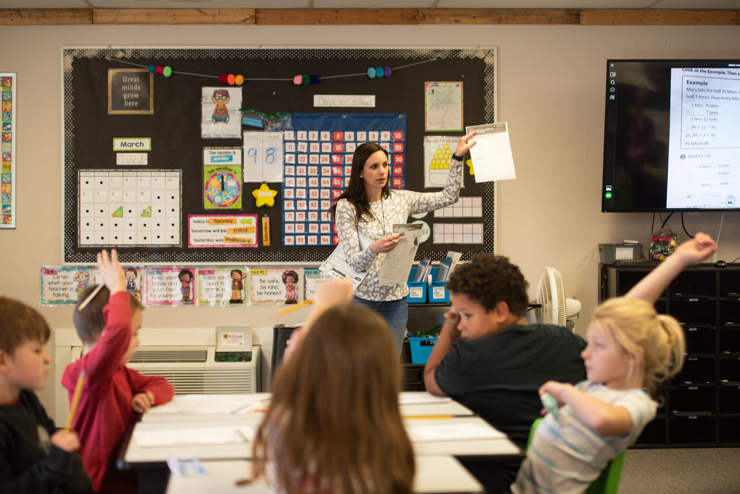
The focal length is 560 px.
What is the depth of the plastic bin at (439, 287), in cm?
339.8
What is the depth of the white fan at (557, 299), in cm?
316.0
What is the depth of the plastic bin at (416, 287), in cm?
338.9
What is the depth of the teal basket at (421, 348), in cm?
331.2
